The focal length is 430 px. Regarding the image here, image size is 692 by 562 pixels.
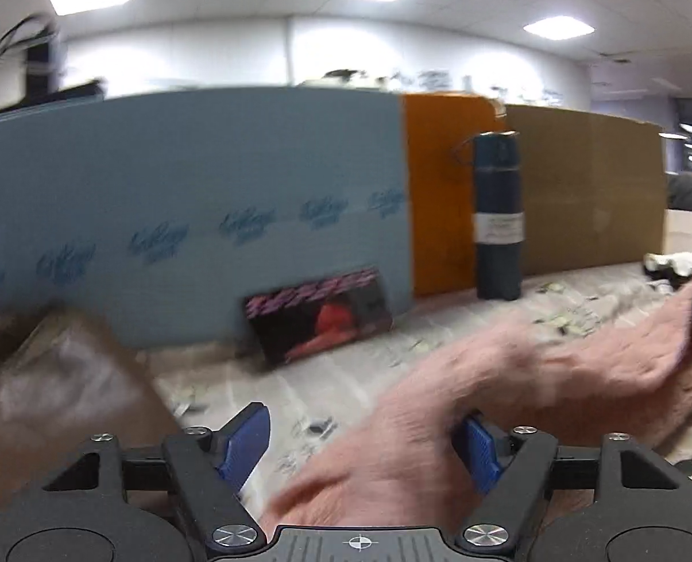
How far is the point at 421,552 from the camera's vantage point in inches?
2.19

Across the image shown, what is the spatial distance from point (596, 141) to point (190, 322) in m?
0.69

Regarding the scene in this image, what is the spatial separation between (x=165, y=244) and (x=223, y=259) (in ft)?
0.18

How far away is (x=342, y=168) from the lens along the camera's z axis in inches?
17.36

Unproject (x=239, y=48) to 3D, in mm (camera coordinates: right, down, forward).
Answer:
(-998, -2155, 3500)

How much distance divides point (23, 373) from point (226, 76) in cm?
390.0

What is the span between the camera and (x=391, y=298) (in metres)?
0.50

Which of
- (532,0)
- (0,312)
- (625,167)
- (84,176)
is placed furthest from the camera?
(532,0)

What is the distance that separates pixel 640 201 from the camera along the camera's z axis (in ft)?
2.24

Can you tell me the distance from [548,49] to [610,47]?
2.762 ft

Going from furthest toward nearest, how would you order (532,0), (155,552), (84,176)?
(532,0), (84,176), (155,552)

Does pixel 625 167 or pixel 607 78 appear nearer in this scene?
pixel 625 167

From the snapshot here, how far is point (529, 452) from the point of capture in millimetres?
85

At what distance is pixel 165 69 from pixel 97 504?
4063mm

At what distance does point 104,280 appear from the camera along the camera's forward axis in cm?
31.8

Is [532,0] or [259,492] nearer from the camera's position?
[259,492]

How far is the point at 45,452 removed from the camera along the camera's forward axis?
0.549 ft

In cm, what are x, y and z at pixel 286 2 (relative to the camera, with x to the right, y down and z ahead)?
(-57.0, -256.0, 334.5)

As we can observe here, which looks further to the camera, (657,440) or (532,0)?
(532,0)

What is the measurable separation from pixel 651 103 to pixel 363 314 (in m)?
6.86

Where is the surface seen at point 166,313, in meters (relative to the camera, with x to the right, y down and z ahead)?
(-0.156, 0.027, 0.353)

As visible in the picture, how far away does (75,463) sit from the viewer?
0.249ft

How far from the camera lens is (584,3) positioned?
10.324 ft
